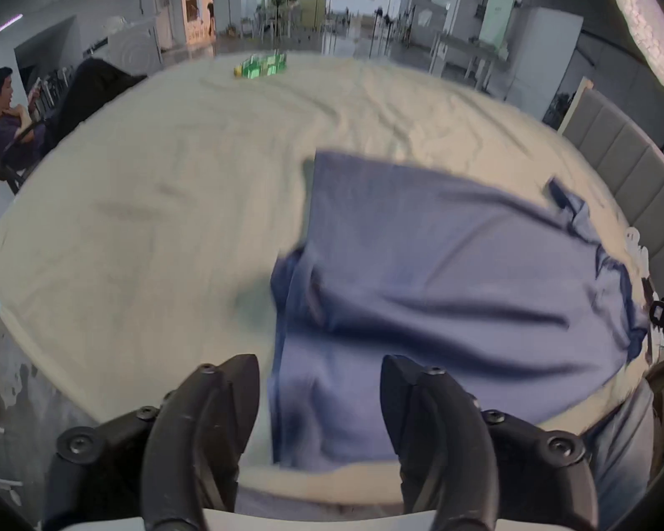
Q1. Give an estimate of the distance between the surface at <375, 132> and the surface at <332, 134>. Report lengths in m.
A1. About 0.072 metres, straight-line.

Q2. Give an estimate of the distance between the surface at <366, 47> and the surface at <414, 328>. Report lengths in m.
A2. About 5.457 metres, straight-line.

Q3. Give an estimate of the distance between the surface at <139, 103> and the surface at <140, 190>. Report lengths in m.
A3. About 0.470 metres, straight-line.

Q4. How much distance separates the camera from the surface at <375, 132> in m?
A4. It's 0.330 metres away.

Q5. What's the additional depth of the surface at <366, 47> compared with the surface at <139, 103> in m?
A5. It's 2.976 metres farther away.

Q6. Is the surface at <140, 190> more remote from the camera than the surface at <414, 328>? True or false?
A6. true

